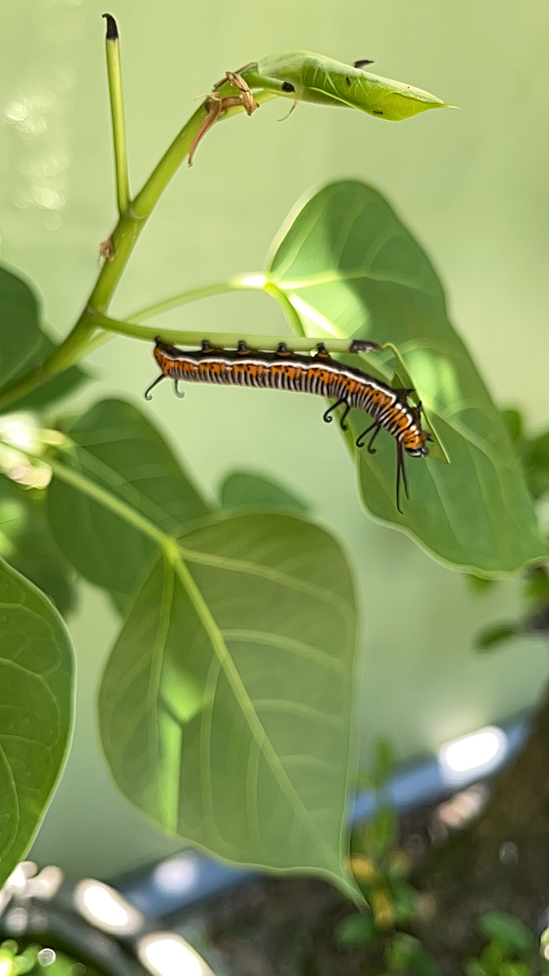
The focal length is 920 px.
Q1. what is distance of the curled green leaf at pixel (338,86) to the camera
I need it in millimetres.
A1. 115 mm

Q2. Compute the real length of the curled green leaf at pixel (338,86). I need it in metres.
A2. 0.026 m

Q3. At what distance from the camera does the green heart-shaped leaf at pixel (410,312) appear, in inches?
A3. 6.7 in

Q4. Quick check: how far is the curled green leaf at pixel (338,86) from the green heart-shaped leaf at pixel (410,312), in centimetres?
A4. 5.9 cm

